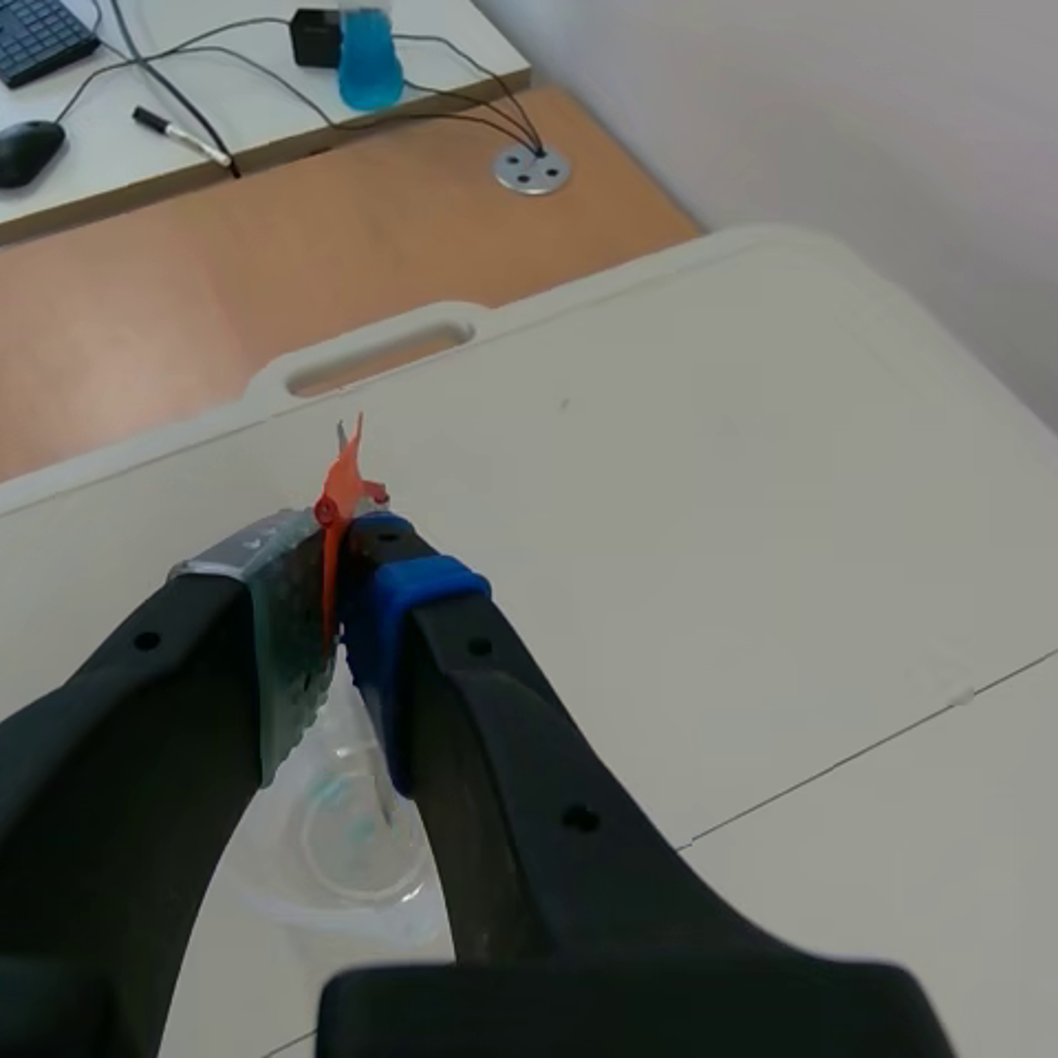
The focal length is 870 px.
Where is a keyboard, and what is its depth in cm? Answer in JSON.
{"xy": [25, 38], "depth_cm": 94.5}
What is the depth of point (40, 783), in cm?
6.7
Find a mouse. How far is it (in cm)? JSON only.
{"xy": [20, 148], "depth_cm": 83.4}
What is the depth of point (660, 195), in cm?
81.5
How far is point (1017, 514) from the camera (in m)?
0.38
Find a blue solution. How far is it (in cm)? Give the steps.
Location: (369, 76)
Opposite edges: (342, 59), (397, 59)
Span in the image = 397 - 342 = 55 px
Physical span ≈ 5.6 cm
Depth = focal length × physical span / span in the image = 870 × 5.6 / 55 = 88.6 cm
